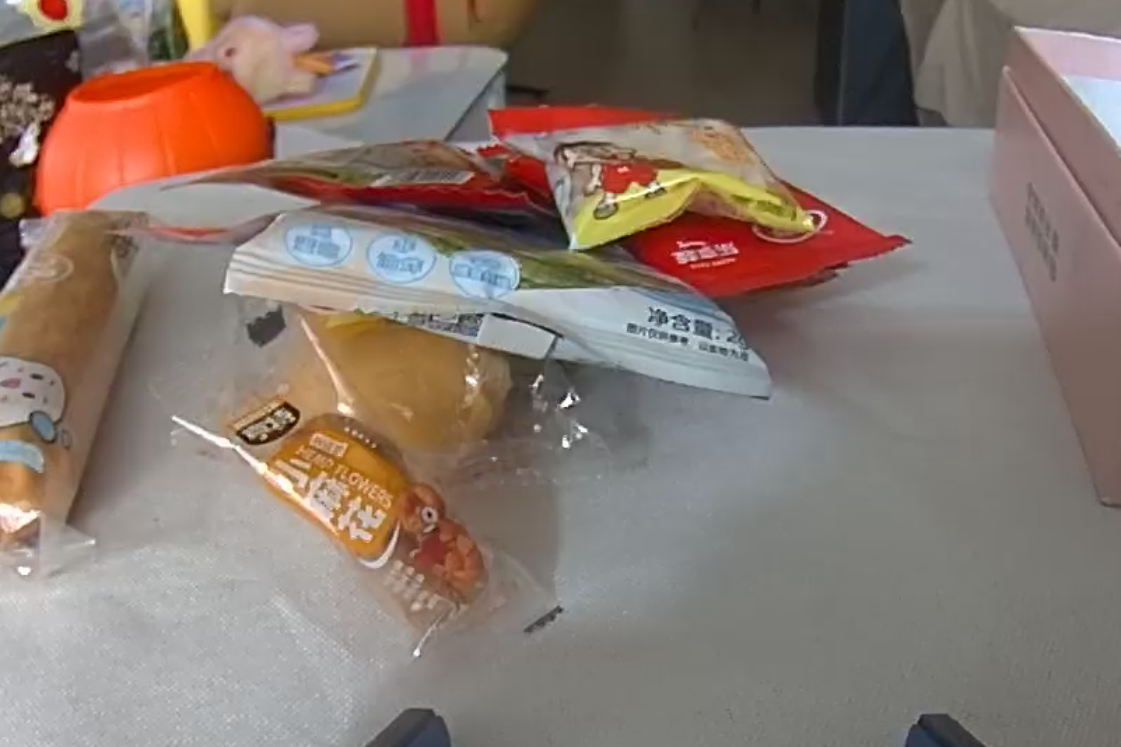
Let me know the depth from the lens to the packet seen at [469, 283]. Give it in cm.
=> ~17.6 cm
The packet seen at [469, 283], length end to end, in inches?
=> ~3.5 in
